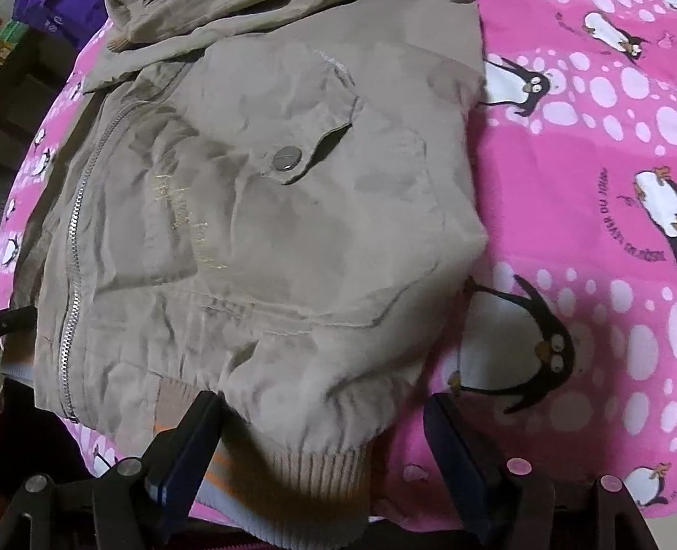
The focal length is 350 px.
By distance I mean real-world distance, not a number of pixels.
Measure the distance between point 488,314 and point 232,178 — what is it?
5.06 inches

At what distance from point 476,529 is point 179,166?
19.1cm

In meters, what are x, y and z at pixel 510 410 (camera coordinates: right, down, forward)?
(0.065, 0.049, 0.113)

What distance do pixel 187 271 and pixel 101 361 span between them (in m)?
0.071

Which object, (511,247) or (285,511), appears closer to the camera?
(285,511)

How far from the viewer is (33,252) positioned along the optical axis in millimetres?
253

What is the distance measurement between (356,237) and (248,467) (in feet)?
0.308

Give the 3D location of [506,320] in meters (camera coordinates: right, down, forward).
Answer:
(0.064, 0.016, 0.122)

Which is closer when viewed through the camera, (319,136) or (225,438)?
(225,438)

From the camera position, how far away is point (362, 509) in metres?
0.107

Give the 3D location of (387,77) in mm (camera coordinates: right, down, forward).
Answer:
(22, -85, 133)

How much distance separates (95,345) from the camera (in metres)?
0.151

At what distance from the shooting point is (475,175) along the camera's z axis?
0.146 meters

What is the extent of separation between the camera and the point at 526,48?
154 mm

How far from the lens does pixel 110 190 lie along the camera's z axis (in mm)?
160

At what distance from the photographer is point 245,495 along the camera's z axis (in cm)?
10.6

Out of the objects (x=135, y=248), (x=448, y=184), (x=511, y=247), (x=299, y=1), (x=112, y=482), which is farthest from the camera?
(x=299, y=1)

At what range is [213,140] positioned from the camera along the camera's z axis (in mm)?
189

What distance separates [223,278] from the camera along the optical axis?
147 mm

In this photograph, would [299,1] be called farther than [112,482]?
Yes

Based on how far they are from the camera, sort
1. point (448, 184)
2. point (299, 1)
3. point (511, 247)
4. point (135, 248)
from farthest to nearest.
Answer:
point (299, 1) → point (135, 248) → point (511, 247) → point (448, 184)

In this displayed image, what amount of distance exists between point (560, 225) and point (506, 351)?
59 mm

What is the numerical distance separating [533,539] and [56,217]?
1.330 ft
